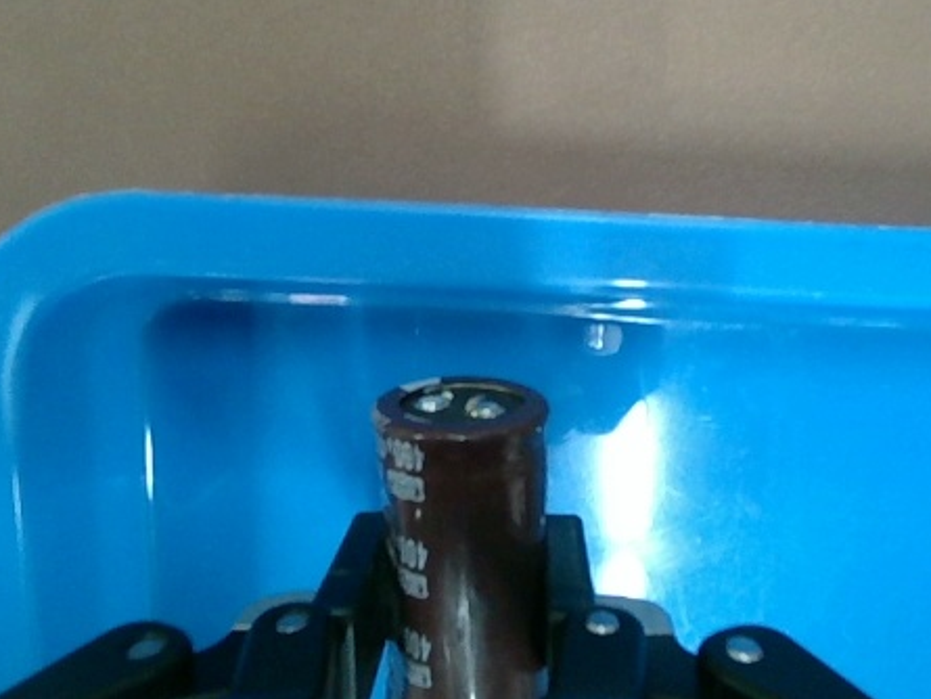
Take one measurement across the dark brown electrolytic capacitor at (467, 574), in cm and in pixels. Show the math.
Real span ≈ 2.4 cm
Opposite edges: (396, 574), (542, 574)
Span in the image = 542 − 396 = 146 px
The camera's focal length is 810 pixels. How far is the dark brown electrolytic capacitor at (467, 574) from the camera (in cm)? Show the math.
Depth = focal length × real span ÷ span in the image = 810 × 2.4 ÷ 146 = 13.3 cm
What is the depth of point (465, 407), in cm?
13.4
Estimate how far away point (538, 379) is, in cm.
17.3
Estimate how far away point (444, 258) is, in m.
0.137
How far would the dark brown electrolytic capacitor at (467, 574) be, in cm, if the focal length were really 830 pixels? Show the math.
Depth = focal length × real span ÷ span in the image = 830 × 2.4 ÷ 146 = 13.6 cm
